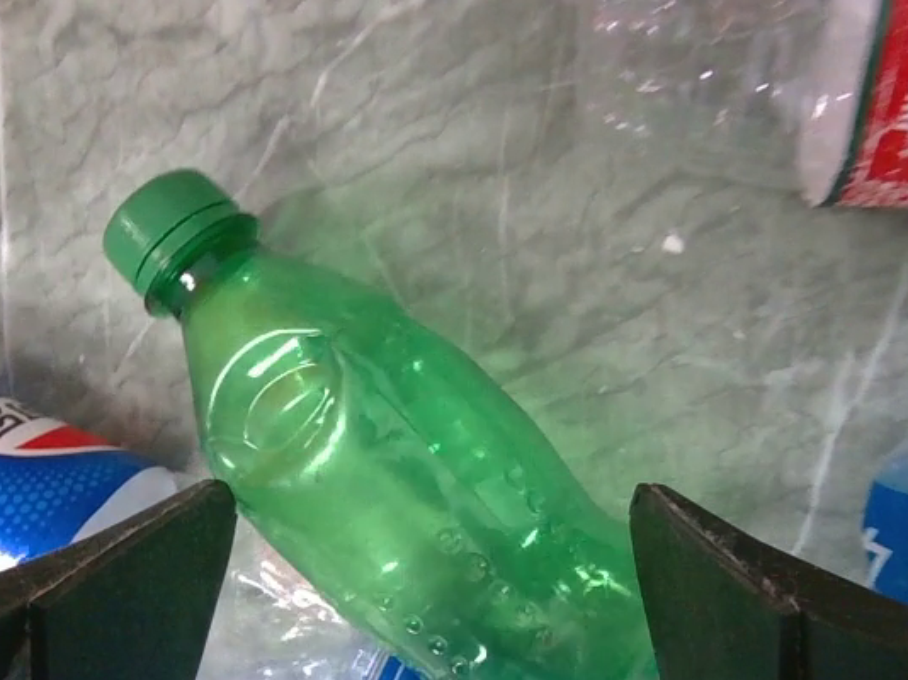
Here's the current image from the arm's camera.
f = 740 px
> In a mirror-image copy of the picture, is the green bottle at (x=408, y=492) farther left than the green cap at (x=179, y=204)?
Yes
> If the picture were flipped upside down, would the green cap at (x=179, y=204) be above the green bottle at (x=408, y=492)?
No
> Project the centers of the green bottle at (x=408, y=492) and the green cap at (x=179, y=204) onto the image's horizontal axis. Which end of the resulting interval, right or left, comes from the green bottle at (x=408, y=492)?
Right
